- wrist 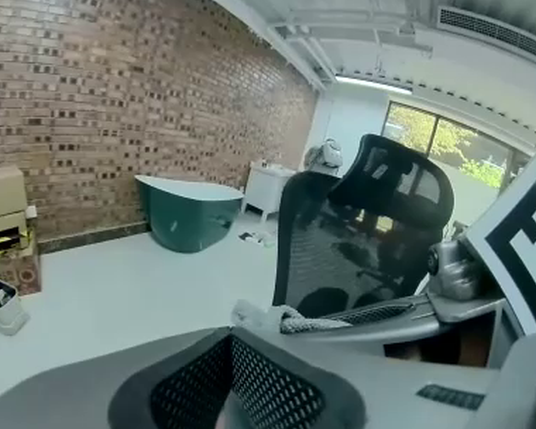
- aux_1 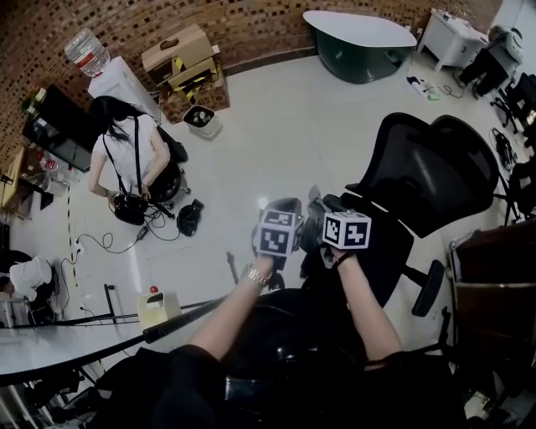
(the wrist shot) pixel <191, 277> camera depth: 1.7 meters
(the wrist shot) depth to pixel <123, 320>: 1.1 meters
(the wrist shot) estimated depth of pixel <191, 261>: 1.9 meters
